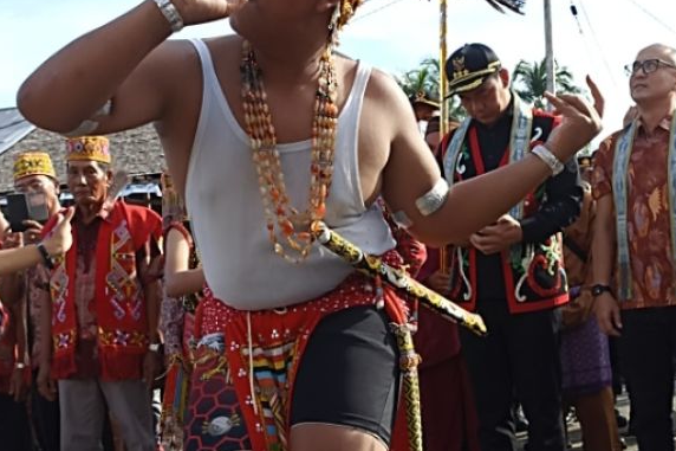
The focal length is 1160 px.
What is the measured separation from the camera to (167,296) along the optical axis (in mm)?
5608

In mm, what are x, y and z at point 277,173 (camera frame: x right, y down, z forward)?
(-146, -125, 2821)

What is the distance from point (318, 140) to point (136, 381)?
3382 millimetres

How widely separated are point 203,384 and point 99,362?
3071mm

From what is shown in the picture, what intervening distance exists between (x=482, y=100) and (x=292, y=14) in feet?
8.34

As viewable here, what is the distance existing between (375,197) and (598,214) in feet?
8.17

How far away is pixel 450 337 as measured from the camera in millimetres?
6122

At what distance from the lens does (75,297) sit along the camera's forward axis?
5.98 m

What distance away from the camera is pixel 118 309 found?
5.90 meters

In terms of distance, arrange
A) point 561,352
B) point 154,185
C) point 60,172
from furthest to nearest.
1. point 60,172
2. point 154,185
3. point 561,352

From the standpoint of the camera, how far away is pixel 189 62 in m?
2.88

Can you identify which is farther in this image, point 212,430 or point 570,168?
point 570,168

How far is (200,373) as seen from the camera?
9.70 ft

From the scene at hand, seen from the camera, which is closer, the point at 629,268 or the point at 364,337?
the point at 364,337

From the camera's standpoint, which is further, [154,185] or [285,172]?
[154,185]

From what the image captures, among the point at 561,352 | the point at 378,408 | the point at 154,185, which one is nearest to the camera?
the point at 378,408

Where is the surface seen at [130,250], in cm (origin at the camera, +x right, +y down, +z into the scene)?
(-106, 13, 601)

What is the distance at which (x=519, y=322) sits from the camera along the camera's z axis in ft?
16.8

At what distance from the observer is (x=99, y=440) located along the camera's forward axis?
6.00 m

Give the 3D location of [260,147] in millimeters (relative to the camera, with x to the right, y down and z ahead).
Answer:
(-186, -188, 2825)

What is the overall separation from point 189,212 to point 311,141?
1.20 ft

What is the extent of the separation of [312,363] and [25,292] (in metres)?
4.68

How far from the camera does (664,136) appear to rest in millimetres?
5060
